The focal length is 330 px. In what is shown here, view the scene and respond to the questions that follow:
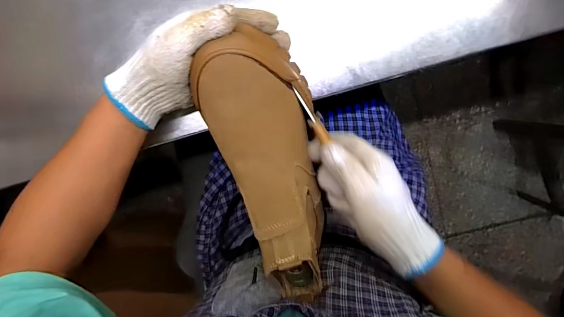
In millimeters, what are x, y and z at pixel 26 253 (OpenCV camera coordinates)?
(-243, 90, 308)

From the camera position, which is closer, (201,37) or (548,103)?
(201,37)

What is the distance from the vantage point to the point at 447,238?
1.17 m

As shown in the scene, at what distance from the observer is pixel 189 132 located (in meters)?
0.40

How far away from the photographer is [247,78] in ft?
1.02

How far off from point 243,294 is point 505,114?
3.618 ft

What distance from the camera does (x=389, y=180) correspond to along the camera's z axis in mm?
323

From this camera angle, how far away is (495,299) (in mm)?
336

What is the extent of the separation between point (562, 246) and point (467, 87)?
653mm

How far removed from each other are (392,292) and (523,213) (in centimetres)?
105.1

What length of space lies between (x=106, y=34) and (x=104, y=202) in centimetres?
19.4

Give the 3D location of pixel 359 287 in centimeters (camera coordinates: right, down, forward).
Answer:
(8.0, 13.4, 35.1)

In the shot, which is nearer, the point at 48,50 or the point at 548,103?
the point at 48,50

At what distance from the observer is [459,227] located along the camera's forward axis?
1.17m

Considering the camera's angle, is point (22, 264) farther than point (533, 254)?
No

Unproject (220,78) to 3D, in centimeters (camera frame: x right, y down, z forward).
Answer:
(-5.8, -7.6, 30.8)

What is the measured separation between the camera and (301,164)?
0.36 metres

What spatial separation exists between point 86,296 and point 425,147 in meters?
1.05

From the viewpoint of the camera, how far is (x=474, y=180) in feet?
3.69

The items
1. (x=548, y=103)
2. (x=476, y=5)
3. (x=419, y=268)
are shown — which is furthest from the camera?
(x=548, y=103)

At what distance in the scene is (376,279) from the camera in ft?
1.19

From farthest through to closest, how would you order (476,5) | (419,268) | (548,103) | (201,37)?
(548,103) → (476,5) → (419,268) → (201,37)

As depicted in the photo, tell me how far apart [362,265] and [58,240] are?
32.5cm
